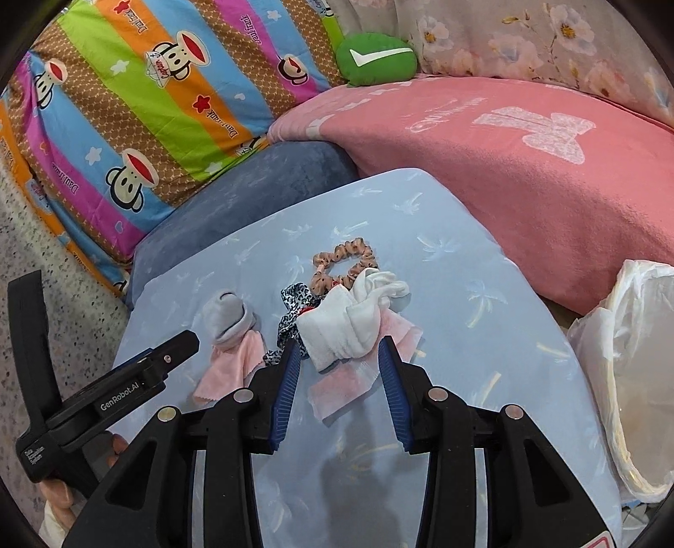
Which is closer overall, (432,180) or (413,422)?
(413,422)

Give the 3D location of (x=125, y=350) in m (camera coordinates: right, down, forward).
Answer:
(-0.418, 0.130, 0.373)

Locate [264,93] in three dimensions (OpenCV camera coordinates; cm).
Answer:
(-28.0, -71.6, 76.4)

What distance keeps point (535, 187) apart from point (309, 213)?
344mm

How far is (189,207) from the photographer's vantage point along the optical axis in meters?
0.773

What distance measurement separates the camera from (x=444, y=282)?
234mm

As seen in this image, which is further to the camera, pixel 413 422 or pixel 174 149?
pixel 174 149

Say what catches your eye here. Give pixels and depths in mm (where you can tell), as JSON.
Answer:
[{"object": "striped monkey-print pillow", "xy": [148, 106], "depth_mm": 521}, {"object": "pink blanket", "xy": [527, 160], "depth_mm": 257}, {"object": "green cushion", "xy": [377, 59]}, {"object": "white sock", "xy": [352, 321], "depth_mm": 178}, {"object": "white plastic bag", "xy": [632, 380]}]

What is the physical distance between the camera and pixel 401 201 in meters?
0.340

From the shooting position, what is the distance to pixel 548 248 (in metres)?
0.292

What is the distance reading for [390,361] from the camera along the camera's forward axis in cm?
10.4

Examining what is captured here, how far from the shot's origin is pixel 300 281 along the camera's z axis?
303 millimetres

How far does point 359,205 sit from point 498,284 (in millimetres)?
226

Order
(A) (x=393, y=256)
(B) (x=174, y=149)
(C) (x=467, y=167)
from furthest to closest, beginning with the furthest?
(B) (x=174, y=149), (C) (x=467, y=167), (A) (x=393, y=256)

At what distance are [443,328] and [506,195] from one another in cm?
25.5

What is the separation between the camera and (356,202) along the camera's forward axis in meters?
0.377

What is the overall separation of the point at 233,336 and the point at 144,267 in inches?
21.09

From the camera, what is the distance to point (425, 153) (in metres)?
0.400
